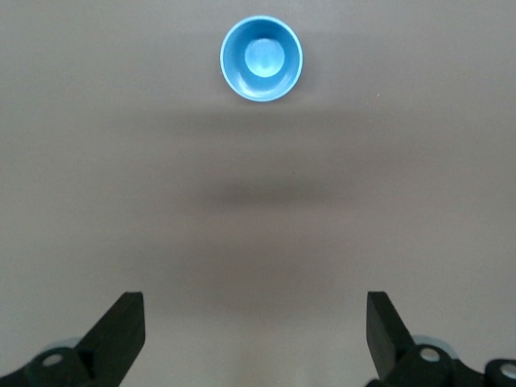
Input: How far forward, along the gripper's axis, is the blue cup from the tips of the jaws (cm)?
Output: 30.1
